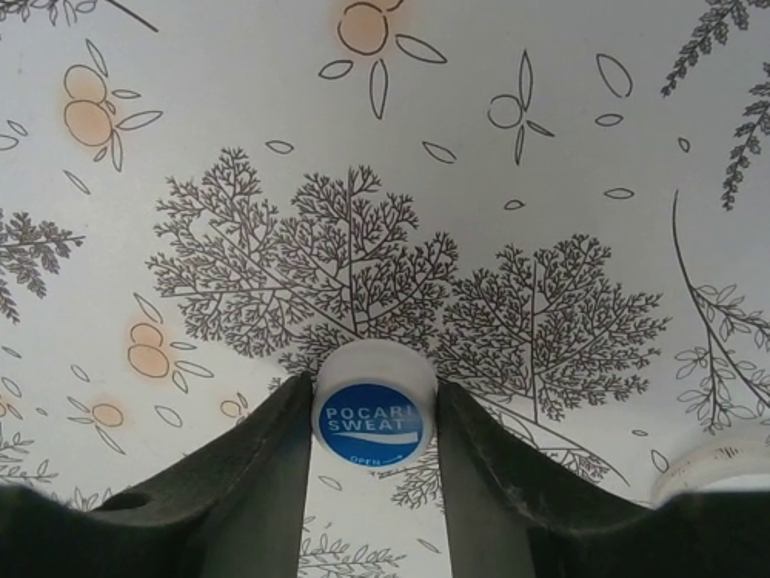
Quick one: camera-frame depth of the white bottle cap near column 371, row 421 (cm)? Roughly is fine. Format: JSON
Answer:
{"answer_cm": 14}
